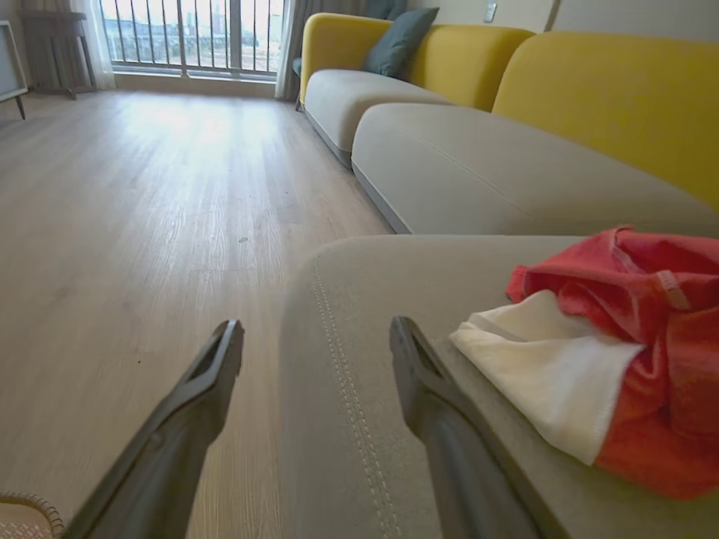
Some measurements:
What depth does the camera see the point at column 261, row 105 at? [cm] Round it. Depth: 276 cm.
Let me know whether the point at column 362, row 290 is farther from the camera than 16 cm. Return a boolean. True
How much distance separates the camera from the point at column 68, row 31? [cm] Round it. Somewhere near 224 cm.
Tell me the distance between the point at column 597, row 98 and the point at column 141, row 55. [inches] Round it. ~127 in
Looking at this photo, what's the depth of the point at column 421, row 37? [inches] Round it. Roughly 84 in from the viewpoint.
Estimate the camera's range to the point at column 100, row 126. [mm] It's 1877 mm away.
